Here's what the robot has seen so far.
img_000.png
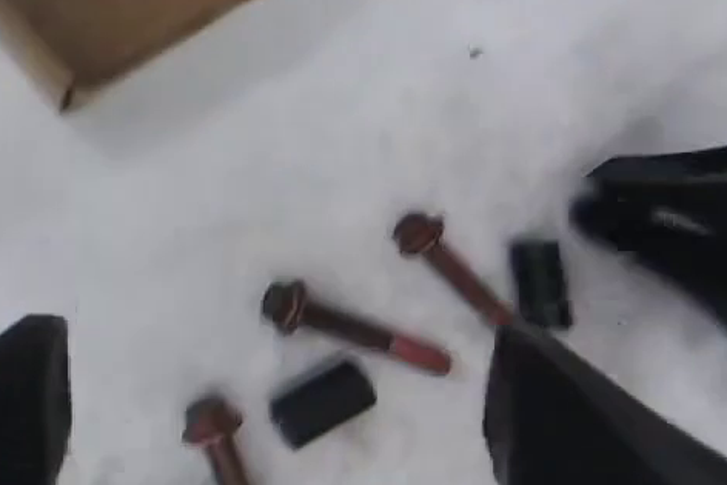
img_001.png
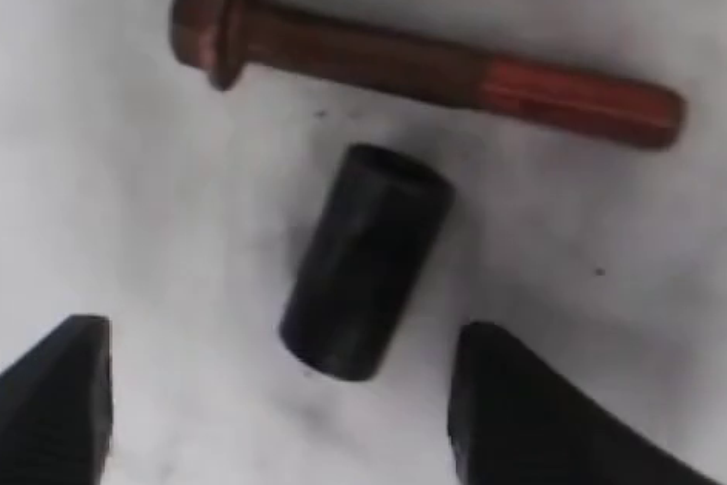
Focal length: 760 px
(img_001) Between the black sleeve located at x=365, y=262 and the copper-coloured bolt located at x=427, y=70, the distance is 29 millimeters.
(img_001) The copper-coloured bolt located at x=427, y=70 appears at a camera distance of 109 millimeters.
